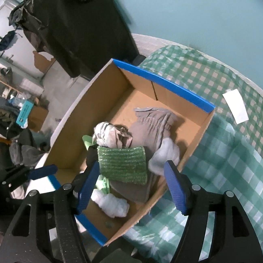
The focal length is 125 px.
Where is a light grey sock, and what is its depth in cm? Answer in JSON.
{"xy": [165, 157], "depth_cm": 20.0}
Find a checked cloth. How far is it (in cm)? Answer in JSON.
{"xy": [226, 162], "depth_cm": 21.5}
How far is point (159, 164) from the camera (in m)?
0.199
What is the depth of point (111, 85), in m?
0.283
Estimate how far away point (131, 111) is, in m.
0.317
